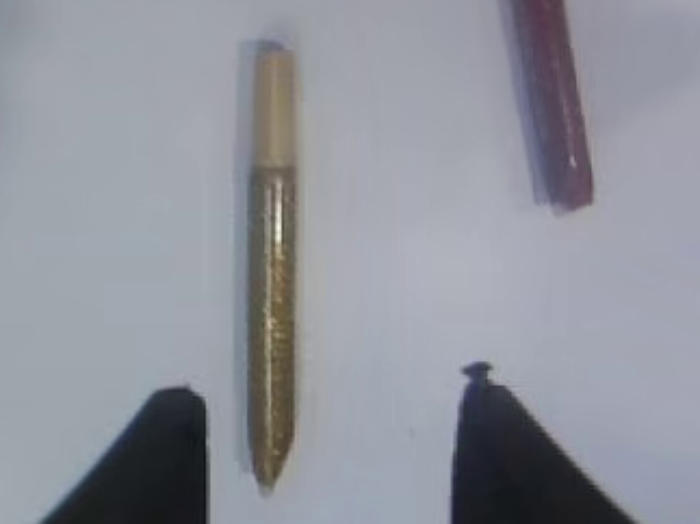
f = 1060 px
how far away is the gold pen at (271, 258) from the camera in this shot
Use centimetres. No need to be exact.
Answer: 30 centimetres
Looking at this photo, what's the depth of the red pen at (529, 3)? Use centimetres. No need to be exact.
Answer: 30 centimetres
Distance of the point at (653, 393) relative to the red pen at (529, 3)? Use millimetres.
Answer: 132 millimetres
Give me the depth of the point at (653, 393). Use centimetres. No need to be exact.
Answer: 35 centimetres
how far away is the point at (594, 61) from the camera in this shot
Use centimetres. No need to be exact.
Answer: 32 centimetres
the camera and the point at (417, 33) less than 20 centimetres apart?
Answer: no
